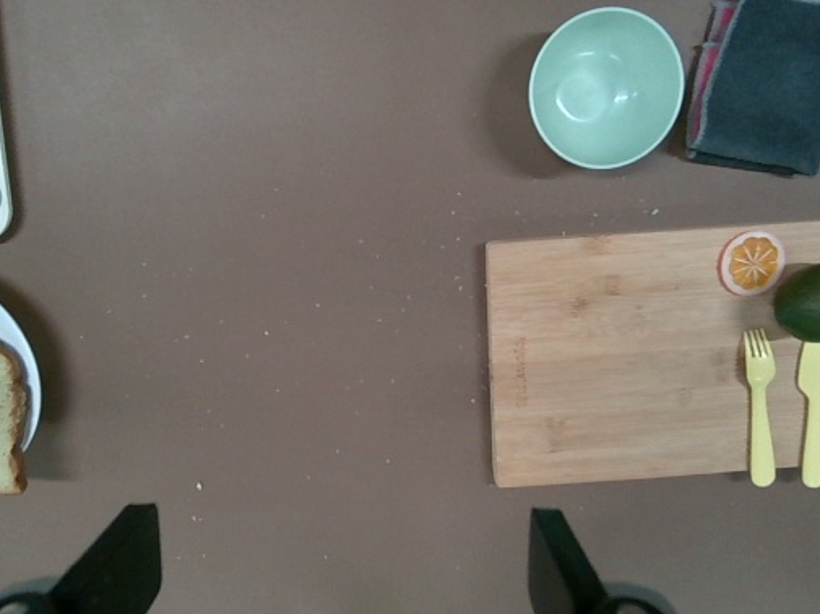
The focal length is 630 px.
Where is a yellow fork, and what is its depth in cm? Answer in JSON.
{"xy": [762, 369], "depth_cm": 56.3}
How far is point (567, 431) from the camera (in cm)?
58.9
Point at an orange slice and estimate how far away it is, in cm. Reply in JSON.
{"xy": [754, 255], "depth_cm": 54.6}
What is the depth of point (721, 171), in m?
0.547
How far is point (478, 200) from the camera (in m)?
0.554
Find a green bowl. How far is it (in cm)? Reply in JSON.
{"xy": [606, 85], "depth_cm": 51.6}
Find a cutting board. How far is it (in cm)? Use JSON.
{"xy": [617, 374], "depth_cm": 57.5}
